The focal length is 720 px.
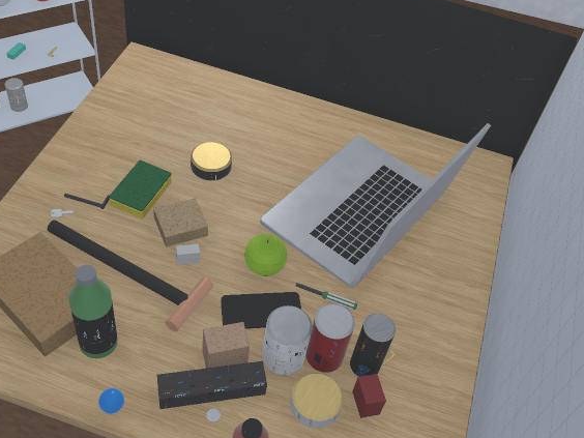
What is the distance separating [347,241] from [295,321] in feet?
0.96

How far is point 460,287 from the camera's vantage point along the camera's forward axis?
1385mm

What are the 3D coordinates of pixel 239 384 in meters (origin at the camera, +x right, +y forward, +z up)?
(-0.084, 1.165, -0.268)

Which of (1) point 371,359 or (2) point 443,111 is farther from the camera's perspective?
(2) point 443,111

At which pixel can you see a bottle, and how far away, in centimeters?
(93, 314), 110.4 centimeters

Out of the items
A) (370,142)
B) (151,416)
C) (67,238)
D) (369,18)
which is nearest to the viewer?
(151,416)

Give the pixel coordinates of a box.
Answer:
(211, 384)

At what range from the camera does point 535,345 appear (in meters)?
1.01

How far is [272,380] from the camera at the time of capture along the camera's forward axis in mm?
1217

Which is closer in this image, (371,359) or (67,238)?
(371,359)

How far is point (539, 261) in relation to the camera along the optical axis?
114.3cm

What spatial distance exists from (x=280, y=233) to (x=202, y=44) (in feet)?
1.81

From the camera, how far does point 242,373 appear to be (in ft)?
3.87

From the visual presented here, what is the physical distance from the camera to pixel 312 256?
4.524 feet

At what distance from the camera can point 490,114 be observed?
157.1cm

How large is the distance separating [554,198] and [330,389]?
48.6 centimetres

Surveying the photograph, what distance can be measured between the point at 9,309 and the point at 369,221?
0.69m

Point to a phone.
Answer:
(255, 308)

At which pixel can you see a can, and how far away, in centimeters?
[329, 338], 114.6 centimeters

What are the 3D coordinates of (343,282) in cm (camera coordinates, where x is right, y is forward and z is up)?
(9.7, 135.8, -11.9)

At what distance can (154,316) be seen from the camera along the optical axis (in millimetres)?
1271
